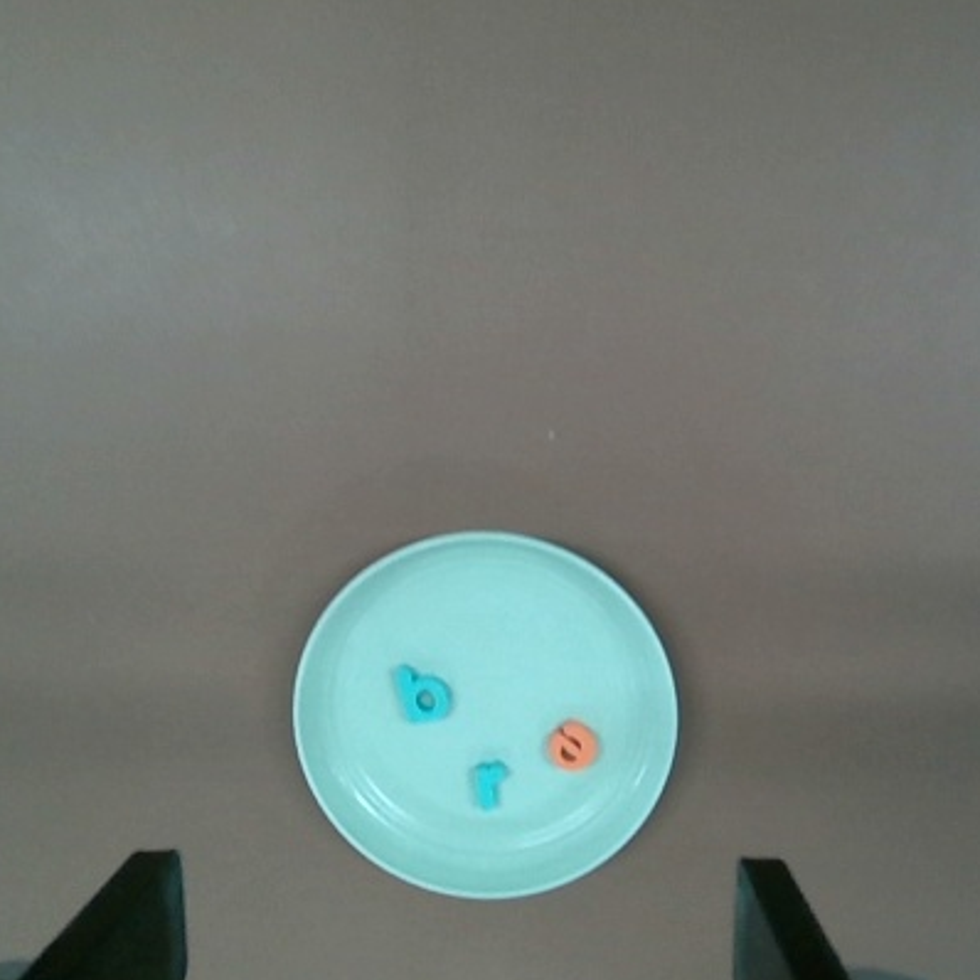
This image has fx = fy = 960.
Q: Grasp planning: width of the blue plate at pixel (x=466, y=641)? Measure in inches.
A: 7.7 in
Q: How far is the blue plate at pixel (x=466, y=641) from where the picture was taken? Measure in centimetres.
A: 50.6 cm
